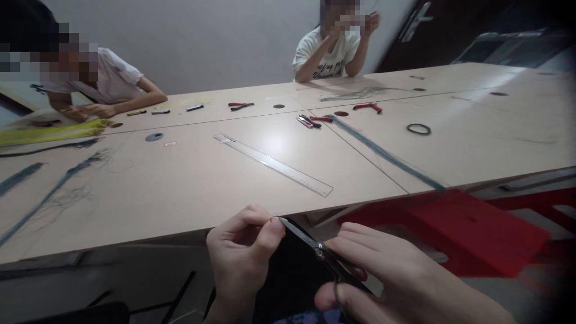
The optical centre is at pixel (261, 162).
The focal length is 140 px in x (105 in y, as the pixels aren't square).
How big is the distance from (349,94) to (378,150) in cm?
51.8

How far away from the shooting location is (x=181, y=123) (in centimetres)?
57.8

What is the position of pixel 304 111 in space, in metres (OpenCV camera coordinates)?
(0.178, -0.280, 0.588)

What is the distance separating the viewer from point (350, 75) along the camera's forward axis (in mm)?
919

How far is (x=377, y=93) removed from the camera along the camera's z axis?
0.68 meters

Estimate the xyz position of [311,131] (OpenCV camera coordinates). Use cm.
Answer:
(16.9, -13.8, 47.5)

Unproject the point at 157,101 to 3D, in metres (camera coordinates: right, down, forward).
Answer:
(-0.573, -0.449, 0.783)

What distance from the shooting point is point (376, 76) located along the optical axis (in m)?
0.88

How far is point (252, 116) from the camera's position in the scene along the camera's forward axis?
22.60 inches

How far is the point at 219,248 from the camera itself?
125 millimetres

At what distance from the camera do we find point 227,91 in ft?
2.88

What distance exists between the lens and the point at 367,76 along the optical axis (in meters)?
0.91

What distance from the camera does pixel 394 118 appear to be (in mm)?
504

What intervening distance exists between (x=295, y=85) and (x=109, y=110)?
99.3 cm
